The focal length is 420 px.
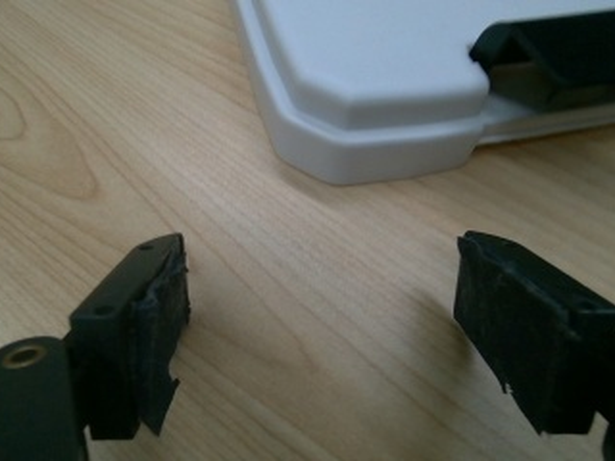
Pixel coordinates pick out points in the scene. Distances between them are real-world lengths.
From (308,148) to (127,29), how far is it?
0.099 metres

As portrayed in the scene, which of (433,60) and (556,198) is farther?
(556,198)

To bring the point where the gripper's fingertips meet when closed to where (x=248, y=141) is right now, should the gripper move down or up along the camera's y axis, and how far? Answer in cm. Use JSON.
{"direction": "up", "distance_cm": 3.7}

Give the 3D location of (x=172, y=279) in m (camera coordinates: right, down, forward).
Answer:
(-0.026, 0.009, 0.079)

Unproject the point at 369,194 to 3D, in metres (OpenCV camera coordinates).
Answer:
(0.020, -0.011, 0.135)

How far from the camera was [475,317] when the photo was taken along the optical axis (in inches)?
3.47

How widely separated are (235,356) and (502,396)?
68 millimetres

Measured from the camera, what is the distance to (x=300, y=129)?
0.120m

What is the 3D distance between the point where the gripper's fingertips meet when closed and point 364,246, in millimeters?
19

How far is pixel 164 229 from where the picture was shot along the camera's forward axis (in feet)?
0.402

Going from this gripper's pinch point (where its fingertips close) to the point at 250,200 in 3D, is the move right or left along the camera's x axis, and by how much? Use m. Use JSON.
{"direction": "left", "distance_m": 0.021}

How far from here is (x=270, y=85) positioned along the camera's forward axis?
128 millimetres

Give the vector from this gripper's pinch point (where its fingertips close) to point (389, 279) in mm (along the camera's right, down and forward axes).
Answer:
(20, 8, 8)

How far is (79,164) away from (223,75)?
0.061 m

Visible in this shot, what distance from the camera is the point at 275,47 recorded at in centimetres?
12.8

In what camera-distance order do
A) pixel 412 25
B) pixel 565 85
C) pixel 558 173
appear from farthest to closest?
pixel 558 173
pixel 412 25
pixel 565 85

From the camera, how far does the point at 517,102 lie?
0.435 ft

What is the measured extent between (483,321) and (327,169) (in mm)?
64

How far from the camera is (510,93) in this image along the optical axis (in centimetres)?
13.1

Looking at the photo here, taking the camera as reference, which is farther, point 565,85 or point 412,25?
point 412,25

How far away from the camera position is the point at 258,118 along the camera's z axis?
0.147 m

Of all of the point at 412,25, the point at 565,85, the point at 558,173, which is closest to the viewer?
the point at 565,85

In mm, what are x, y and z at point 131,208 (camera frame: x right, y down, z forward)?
(-54, -7, 125)

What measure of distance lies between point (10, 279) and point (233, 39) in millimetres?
118

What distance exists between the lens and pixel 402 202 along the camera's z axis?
13.5 centimetres

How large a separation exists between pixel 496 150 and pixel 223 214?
9.7 centimetres

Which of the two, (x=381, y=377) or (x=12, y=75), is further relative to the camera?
(x=12, y=75)
